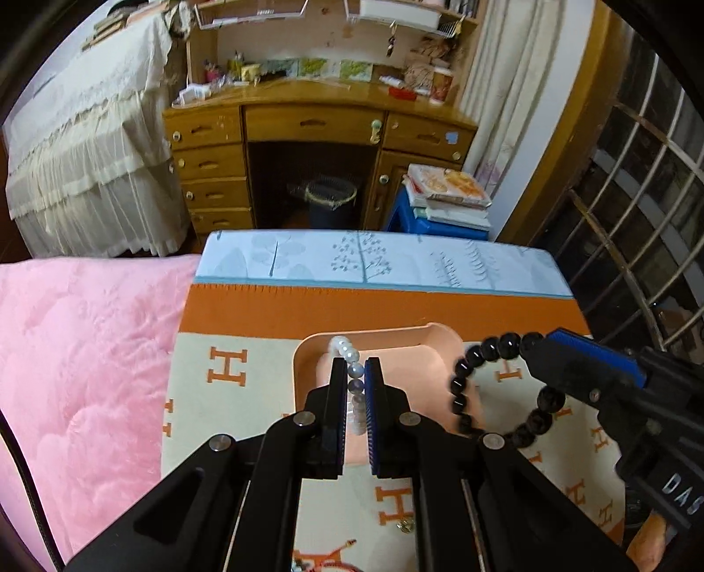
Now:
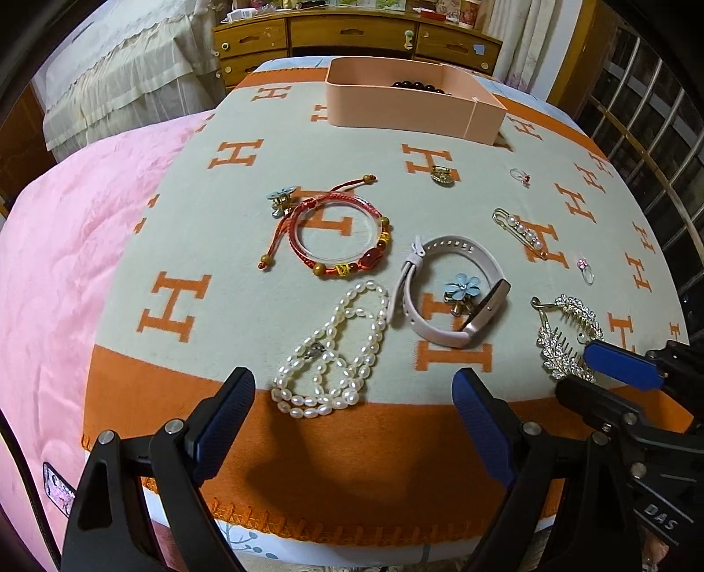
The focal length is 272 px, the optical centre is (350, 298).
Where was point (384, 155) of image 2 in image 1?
[358, 508]
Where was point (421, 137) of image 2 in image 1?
hidden
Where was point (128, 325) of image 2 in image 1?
out of view
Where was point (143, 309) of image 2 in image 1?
out of view
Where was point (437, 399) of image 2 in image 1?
out of view
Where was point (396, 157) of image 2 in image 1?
[368, 509]
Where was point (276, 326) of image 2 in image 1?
out of view
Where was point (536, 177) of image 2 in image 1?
hidden
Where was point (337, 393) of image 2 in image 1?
out of view
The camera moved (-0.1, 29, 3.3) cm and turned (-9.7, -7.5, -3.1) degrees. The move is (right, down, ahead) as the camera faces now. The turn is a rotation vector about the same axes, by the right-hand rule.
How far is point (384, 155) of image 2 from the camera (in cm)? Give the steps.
Match in image 1: (358, 508)
Lens distortion: too large to triangulate
Depth ≈ 20.4 cm
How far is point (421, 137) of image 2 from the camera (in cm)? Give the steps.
Match in image 1: hidden, so can't triangulate
Depth ≈ 21.9 cm
